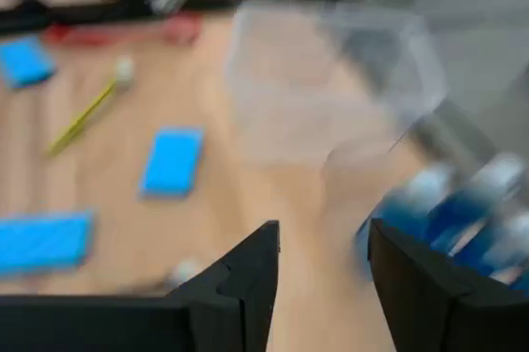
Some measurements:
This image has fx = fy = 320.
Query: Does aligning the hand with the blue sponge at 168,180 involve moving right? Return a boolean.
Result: false
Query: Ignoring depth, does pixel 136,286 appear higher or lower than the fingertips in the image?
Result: lower
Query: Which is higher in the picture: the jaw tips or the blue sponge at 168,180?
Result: the blue sponge at 168,180
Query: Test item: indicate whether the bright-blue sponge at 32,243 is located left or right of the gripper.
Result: left
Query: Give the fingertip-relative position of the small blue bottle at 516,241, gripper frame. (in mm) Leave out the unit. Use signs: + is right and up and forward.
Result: [171, -81, 124]
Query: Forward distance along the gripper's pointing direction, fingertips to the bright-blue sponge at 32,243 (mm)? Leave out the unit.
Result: 204
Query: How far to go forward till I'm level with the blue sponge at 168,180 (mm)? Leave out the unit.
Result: 294
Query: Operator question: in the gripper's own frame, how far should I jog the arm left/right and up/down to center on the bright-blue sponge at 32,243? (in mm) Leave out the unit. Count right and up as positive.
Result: [-298, -136]
